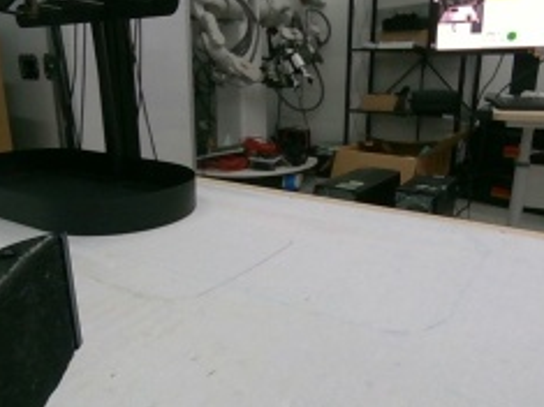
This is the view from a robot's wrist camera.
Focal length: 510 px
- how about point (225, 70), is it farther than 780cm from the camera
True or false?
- false
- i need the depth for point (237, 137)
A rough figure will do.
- Roughly 3.43m.
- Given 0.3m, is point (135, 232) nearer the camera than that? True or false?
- false
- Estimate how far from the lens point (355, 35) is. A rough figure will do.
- Around 3.47m.
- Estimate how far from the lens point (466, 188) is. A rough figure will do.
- 2.84m.
